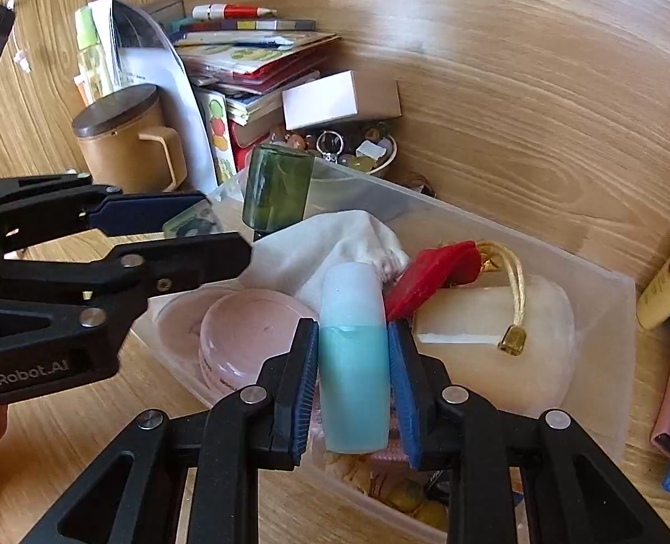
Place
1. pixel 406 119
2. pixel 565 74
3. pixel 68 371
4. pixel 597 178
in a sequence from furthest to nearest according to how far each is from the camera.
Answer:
pixel 406 119 → pixel 597 178 → pixel 565 74 → pixel 68 371

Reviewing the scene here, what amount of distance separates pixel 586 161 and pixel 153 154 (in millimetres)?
363

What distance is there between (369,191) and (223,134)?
13.8 centimetres

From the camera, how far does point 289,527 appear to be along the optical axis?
0.142 metres

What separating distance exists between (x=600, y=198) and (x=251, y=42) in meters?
0.315

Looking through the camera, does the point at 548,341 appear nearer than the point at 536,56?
Yes

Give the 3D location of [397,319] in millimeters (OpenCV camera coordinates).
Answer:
(23, 17, 121)

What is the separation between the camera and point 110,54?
0.536 ft

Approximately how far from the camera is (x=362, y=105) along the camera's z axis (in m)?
0.224

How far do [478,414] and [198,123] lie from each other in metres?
0.284

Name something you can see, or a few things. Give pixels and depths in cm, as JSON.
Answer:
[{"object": "pink round case", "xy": [245, 338], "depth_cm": 14.4}, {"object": "small turquoise bottle", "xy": [354, 366], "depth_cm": 10.9}]

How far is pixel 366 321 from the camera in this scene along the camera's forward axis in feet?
0.386

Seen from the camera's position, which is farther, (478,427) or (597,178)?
(597,178)

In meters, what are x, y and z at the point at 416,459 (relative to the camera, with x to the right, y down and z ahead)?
(0.018, 0.043, 0.068)

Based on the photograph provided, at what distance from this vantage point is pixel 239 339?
5.61 inches

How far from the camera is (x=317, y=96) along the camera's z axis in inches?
9.11

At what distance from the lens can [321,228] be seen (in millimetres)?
191

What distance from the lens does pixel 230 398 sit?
79 mm
